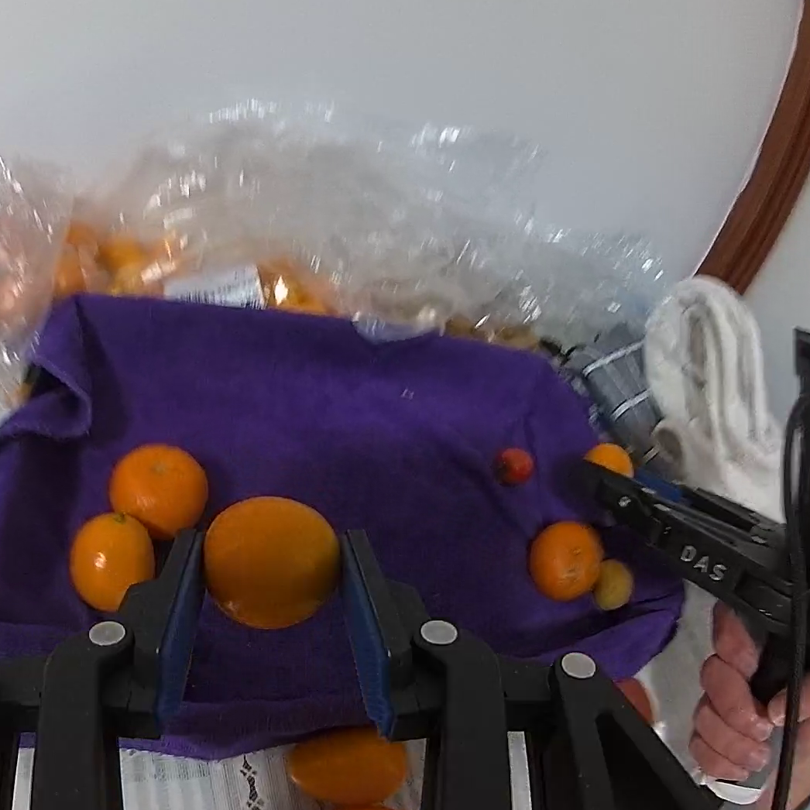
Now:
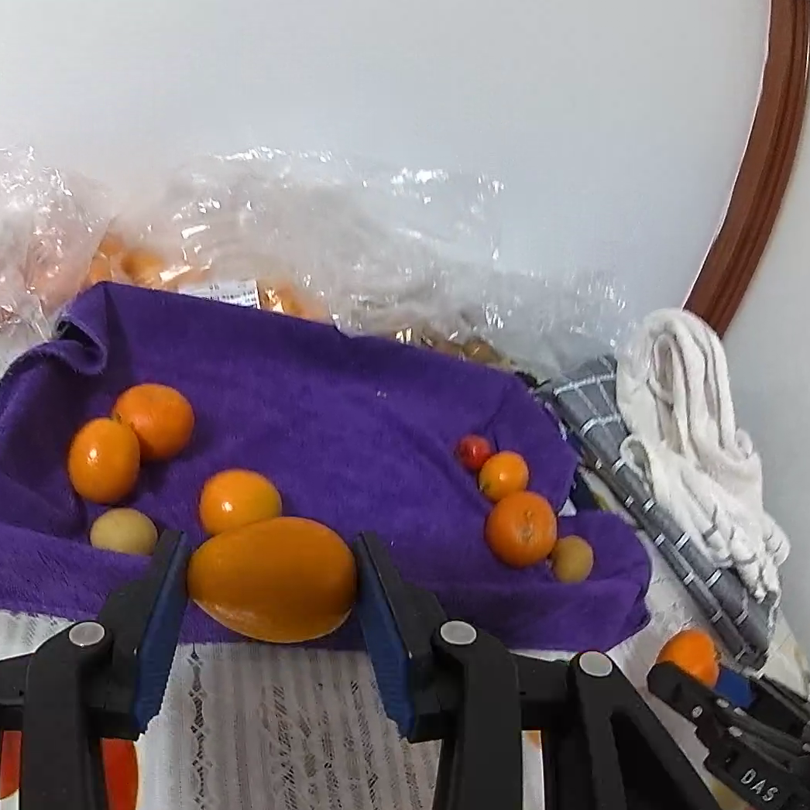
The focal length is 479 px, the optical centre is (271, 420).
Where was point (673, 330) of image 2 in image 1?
[706, 304]
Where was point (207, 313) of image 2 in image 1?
[204, 320]
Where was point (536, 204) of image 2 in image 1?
[561, 155]
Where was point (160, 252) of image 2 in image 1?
[138, 247]
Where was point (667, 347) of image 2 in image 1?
[699, 320]
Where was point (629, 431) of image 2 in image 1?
[660, 415]
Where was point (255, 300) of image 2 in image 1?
[258, 292]
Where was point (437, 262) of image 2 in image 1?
[462, 228]
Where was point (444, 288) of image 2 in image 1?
[472, 261]
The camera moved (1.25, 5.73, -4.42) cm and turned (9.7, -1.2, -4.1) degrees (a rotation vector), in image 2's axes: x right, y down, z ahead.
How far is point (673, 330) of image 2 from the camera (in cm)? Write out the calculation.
Same point in image 1: (706, 304)
Lens distortion: too large to triangulate
Depth ≈ 31.5 cm
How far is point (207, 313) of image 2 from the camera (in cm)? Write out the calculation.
Same point in image 1: (204, 320)
Lens distortion: small
Without the rotation = (204, 320) rotated by (-9.7, 1.2, 4.1) degrees = (220, 399)
Disparity in y = 399 − 313 = 86 px
Pixels from centre = 399 − 420 = -21 px
Depth = (focal length × move down − pixels from centre × move ahead) / disparity = (479 × 5.73 − (-21) × (-4.42)) / 86 = (2744.67 − 92.82) / 86 = 2651.85 / 86 = 30.8 cm
